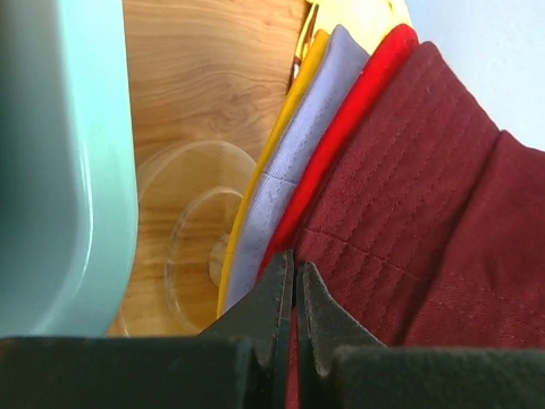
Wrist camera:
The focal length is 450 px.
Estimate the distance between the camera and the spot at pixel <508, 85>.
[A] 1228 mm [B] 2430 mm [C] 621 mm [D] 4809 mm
C
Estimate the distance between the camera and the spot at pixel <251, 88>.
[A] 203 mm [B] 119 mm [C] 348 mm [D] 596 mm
C
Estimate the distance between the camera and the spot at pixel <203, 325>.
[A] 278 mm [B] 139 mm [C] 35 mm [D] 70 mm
A
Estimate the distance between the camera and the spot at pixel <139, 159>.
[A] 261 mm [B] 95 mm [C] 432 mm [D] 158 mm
A
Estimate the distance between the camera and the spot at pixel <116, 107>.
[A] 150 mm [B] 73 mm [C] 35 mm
B
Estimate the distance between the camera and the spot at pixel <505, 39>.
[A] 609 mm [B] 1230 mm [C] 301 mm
A
